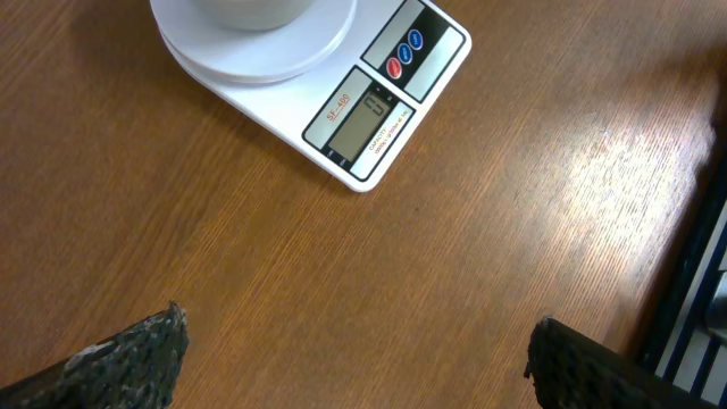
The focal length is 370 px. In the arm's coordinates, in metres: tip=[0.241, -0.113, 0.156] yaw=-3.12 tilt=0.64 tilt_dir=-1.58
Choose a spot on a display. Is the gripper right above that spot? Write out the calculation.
Display: pixel (367, 117)
Spot straight below the gripper: (356, 295)
Error right in the image ≈ 0.007 m
Error up in the image ≈ 0.126 m
Image right, in the arm's axes = (cos(yaw), sin(yaw)) = (cos(-3.12), sin(-3.12)) = (-1.000, -0.022)
Image up, in the arm's axes = (-sin(yaw), cos(yaw)) = (0.022, -1.000)
Move = error right · image right + error up · image up = 0.007 · (-1.000, -0.022) + 0.126 · (0.022, -1.000) = (-0.004, -0.126) m
Goal = tip + move = (0.241, -0.113) + (-0.004, -0.126) = (0.237, -0.239) m
Length of the move = √((-0.004)² + (-0.126)²) = 0.126 m
Lined up (within 0.02 m)? 0.126 ≥ 0.02, so no
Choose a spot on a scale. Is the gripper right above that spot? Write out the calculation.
Scale: pixel (336, 78)
Spot straight below the gripper: (356, 295)
Error right in the image ≈ -0.016 m
Error up in the image ≈ 0.152 m
Image right, in the arm's axes = (cos(yaw), sin(yaw)) = (cos(-3.12), sin(-3.12)) = (-1.000, -0.022)
Image up, in the arm's axes = (-sin(yaw), cos(yaw)) = (0.022, -1.000)
Move = error right · image right + error up · image up = -0.016 · (-1.000, -0.022) + 0.152 · (0.022, -1.000) = (0.019, -0.152) m
Goal = tip + move = (0.241, -0.113) + (0.019, -0.152) = (0.260, -0.265) m
Length of the move = √(0.019² + (-0.152)²) = 0.153 m
Lined up (within 0.02 m)? 0.153 ≥ 0.02, so no
